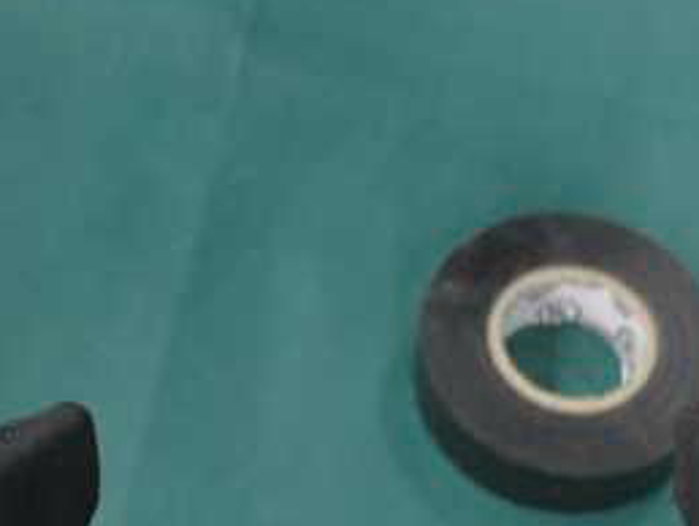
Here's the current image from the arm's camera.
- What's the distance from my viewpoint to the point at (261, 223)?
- Somewhere near 16 inches.
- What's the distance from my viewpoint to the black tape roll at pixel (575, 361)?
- Somewhere near 15 inches.
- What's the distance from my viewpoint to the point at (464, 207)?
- Somewhere near 16 inches.
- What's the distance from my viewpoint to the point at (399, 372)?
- Somewhere near 15 inches.
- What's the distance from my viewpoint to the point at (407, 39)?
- Somewhere near 17 inches.
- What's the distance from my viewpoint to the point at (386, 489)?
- Somewhere near 14 inches.
